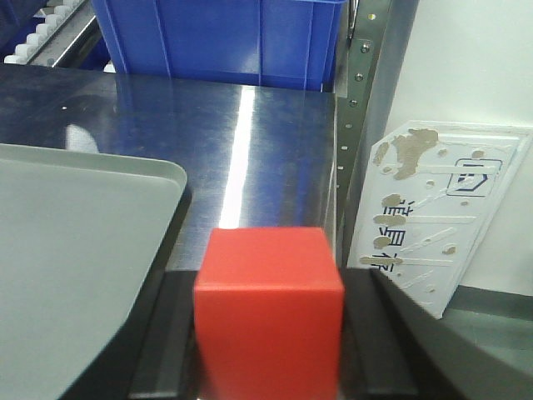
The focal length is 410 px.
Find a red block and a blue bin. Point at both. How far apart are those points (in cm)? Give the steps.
Red block: at (269, 291), depth ≈ 8.6 cm
Blue bin: at (276, 43), depth ≈ 54.8 cm
Difference in the image plane ≈ 21.0 cm
Depth difference = 54.8 - 8.6 = 46.2 cm
Total distance = √(difference in the image plane² + depth difference²) = √(21.0² + 46.2²) = 50.7 cm
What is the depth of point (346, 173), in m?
0.813
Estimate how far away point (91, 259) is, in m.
0.338
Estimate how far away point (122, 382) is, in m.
0.072
